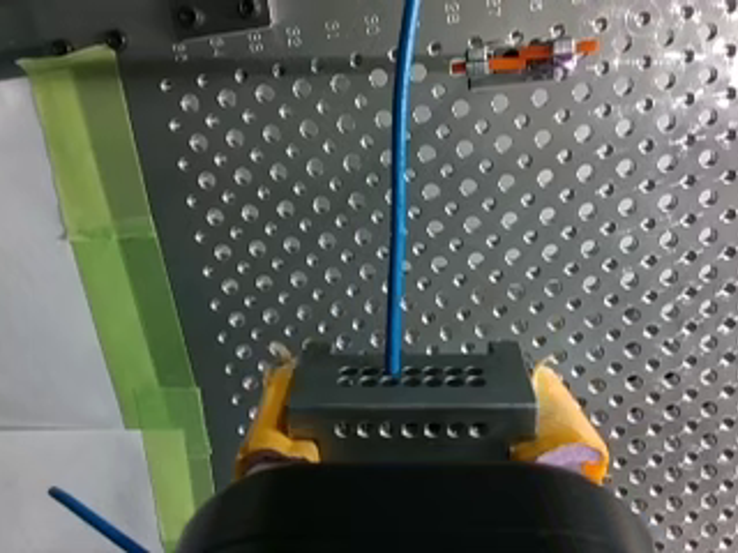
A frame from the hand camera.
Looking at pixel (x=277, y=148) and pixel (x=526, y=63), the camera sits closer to pixel (x=526, y=63).
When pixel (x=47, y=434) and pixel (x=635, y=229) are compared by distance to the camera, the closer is pixel (x=635, y=229).
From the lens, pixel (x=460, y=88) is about 35.2 centimetres away.
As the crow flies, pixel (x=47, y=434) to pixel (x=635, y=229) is 37.2 centimetres.
